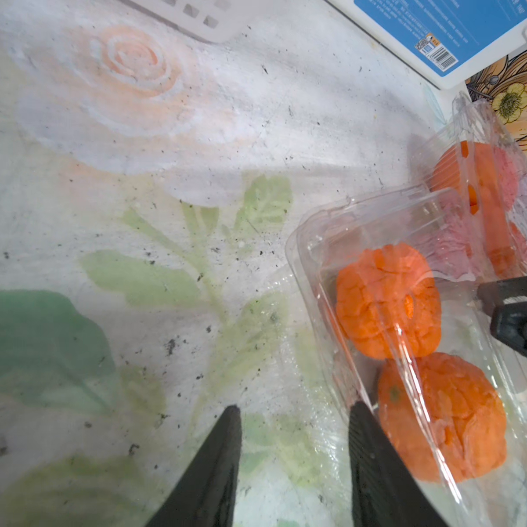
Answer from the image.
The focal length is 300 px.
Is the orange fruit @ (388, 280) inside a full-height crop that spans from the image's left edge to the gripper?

no

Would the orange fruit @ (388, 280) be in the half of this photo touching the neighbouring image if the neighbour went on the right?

yes

